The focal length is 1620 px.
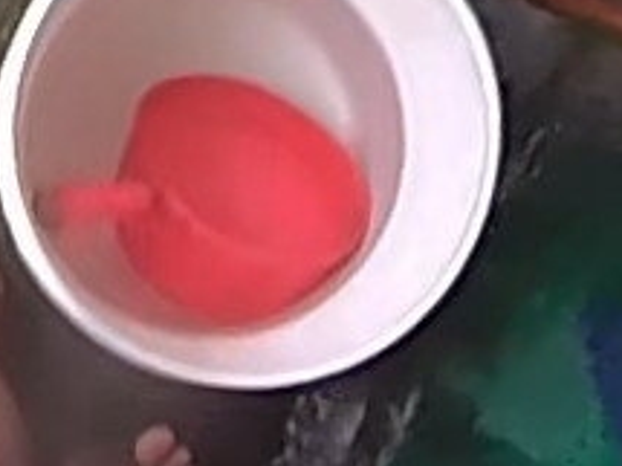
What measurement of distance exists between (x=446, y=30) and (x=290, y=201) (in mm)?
232

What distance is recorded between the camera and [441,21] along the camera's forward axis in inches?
39.27

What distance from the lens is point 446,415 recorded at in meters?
1.321

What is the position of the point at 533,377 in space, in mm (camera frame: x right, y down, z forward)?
(176, 115, 1306)

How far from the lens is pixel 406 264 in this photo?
108.7 centimetres

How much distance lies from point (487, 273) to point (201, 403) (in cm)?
25.1

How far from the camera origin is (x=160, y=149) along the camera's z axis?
1.155 m

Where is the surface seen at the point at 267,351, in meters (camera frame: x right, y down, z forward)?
(-0.028, 0.077, 1.045)

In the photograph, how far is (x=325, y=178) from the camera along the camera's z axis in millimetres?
1204

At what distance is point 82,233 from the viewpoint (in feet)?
3.758

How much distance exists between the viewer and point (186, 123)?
3.820 feet

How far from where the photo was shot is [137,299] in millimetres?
1155

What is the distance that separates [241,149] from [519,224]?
0.249 m

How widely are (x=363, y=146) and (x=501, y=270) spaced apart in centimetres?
15.5

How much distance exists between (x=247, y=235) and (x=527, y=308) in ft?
0.853

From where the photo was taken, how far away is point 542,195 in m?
1.284

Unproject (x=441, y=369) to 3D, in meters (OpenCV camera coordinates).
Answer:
(0.104, 0.110, 1.315)

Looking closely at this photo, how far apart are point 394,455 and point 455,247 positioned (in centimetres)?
34.4
